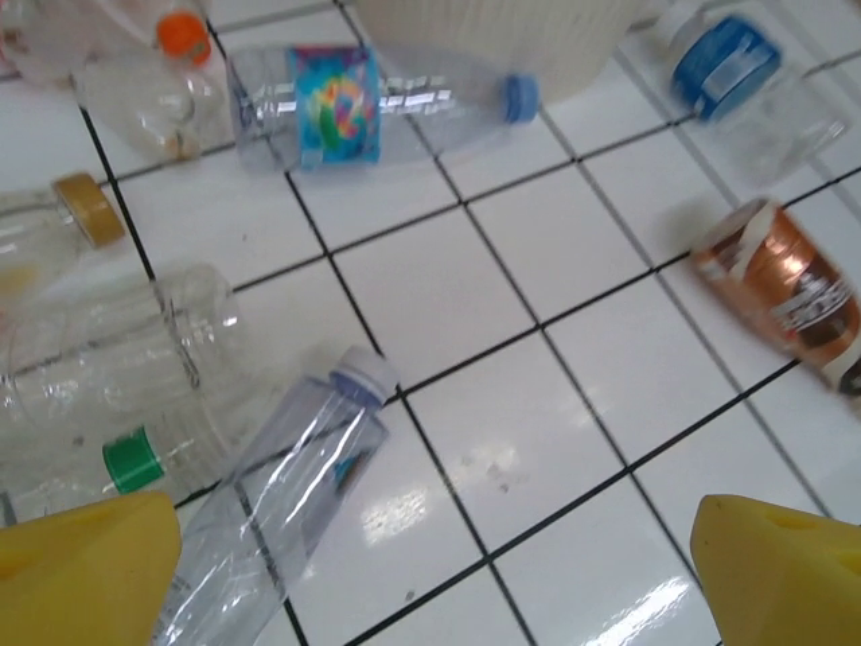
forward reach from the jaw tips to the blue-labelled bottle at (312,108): 10 in
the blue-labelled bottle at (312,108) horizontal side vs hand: Left
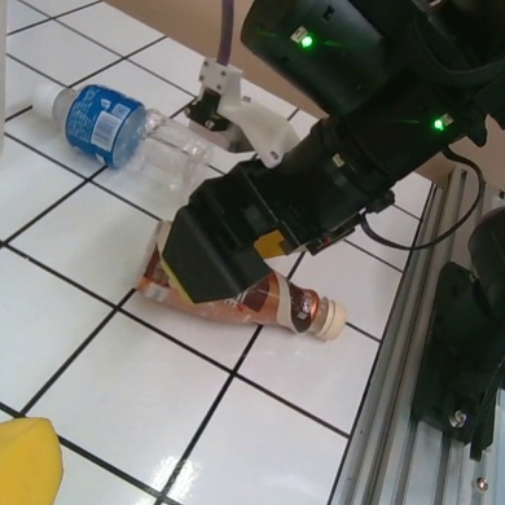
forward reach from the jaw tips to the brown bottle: 10 in
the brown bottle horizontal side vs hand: Left
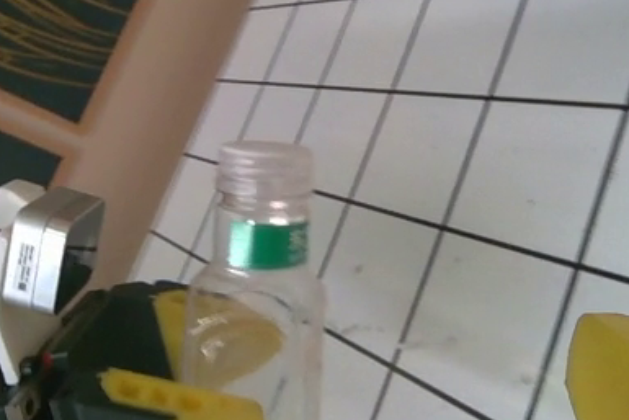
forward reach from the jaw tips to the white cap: 6 in
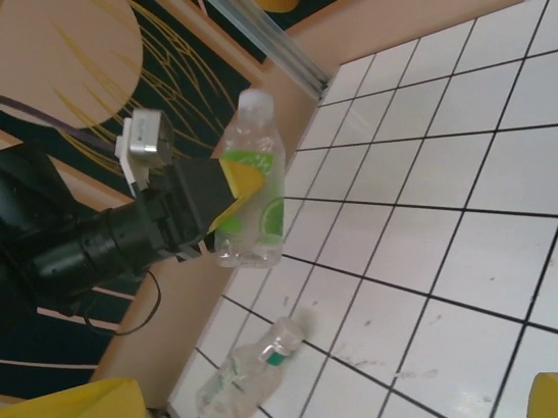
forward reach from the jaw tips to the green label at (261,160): 11 in
